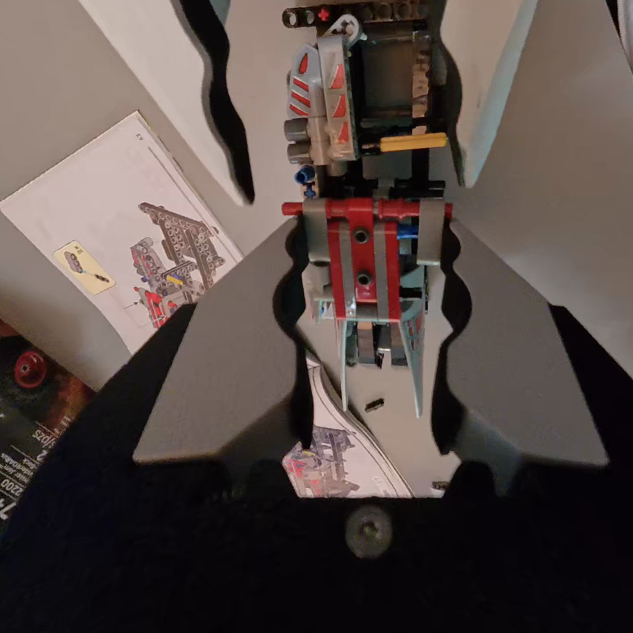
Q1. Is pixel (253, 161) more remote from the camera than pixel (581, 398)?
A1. Yep.

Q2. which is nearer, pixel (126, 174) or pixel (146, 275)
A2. Pixel (126, 174).

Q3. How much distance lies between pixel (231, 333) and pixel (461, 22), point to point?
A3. About 8.3 centimetres.

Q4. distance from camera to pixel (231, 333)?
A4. About 9.0 centimetres.

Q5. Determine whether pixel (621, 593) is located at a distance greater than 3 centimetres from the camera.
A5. Yep.

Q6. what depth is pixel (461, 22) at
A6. About 7.0 centimetres.

